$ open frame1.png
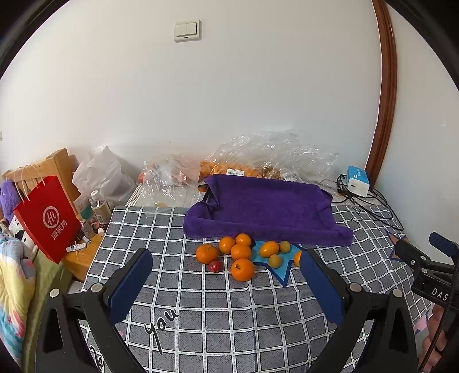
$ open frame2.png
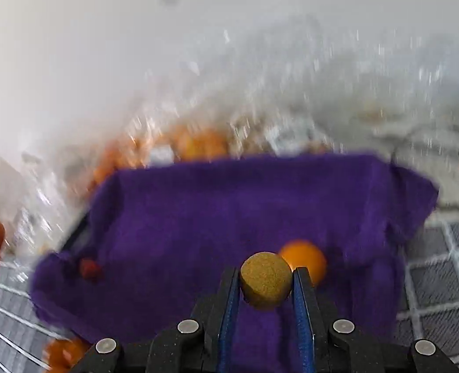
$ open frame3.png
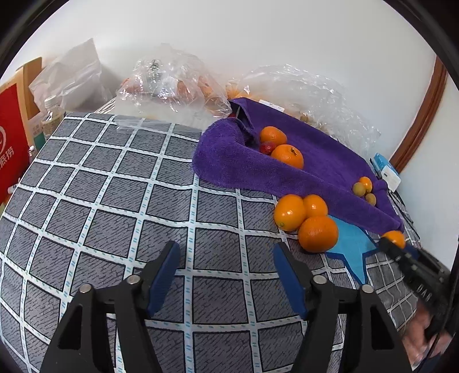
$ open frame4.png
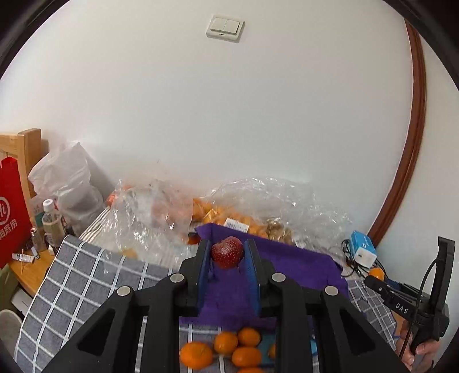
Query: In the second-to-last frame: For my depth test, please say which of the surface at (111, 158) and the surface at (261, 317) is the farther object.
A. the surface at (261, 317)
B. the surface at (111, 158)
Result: B. the surface at (111, 158)
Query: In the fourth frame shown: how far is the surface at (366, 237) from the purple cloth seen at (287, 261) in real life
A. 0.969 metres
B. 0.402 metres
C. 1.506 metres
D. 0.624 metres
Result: B. 0.402 metres
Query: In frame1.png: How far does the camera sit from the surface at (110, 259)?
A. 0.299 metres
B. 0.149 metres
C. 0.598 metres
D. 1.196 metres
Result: A. 0.299 metres
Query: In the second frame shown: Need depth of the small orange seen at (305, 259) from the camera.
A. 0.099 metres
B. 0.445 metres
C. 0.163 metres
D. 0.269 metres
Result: C. 0.163 metres
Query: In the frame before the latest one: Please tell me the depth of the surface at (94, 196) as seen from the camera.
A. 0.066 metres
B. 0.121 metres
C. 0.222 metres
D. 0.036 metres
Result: B. 0.121 metres
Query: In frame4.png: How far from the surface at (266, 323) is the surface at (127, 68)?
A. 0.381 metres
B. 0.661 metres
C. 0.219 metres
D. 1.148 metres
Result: B. 0.661 metres
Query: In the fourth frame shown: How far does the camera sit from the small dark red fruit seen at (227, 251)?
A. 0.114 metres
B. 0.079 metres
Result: A. 0.114 metres
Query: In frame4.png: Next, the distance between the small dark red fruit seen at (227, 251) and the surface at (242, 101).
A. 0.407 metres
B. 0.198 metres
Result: A. 0.407 metres
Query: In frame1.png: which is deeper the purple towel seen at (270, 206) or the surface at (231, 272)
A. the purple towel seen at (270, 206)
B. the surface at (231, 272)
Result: A. the purple towel seen at (270, 206)
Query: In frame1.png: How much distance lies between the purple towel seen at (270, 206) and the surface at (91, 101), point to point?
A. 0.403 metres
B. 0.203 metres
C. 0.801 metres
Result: C. 0.801 metres
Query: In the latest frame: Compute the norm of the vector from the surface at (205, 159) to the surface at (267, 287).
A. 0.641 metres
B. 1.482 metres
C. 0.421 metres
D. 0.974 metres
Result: C. 0.421 metres
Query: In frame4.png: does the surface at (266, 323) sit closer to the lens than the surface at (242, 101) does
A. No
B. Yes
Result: B. Yes
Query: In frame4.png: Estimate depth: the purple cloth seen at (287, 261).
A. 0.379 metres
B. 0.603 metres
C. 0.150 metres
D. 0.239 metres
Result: A. 0.379 metres
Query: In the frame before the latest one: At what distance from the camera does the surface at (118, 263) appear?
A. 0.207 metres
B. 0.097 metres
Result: B. 0.097 metres
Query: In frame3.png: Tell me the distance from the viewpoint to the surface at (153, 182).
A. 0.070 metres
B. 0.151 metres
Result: B. 0.151 metres
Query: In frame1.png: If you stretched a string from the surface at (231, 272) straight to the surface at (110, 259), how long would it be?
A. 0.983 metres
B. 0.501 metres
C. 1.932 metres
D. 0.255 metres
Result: D. 0.255 metres
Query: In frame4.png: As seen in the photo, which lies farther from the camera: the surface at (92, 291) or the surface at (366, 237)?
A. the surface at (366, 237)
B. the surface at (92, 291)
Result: A. the surface at (366, 237)
